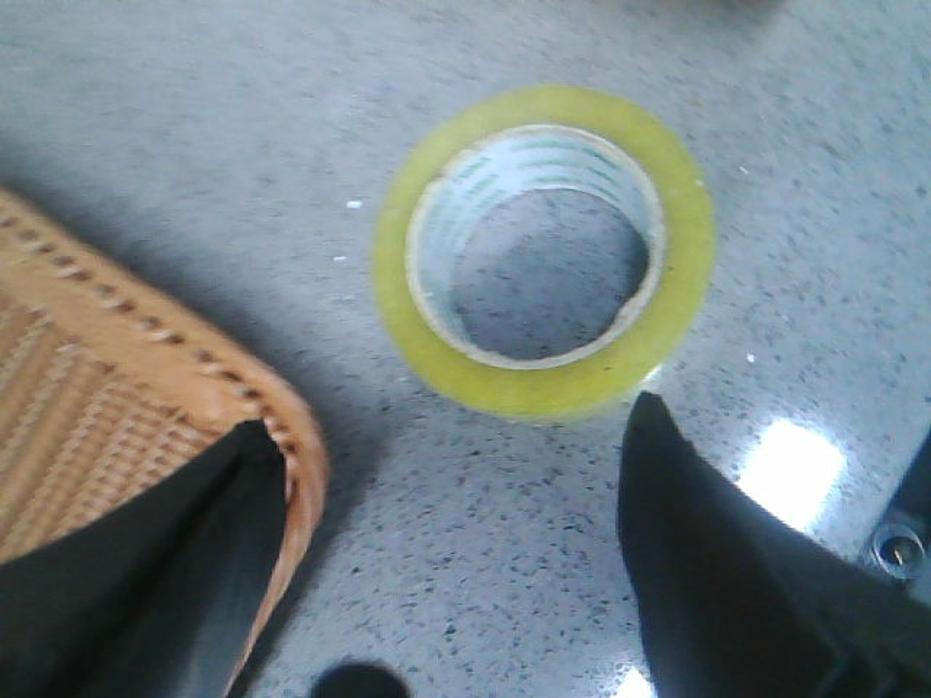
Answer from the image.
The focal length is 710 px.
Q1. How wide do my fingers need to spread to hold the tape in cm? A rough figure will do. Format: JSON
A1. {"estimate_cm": 11}

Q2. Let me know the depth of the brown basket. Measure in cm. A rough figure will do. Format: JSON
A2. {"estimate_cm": 29}

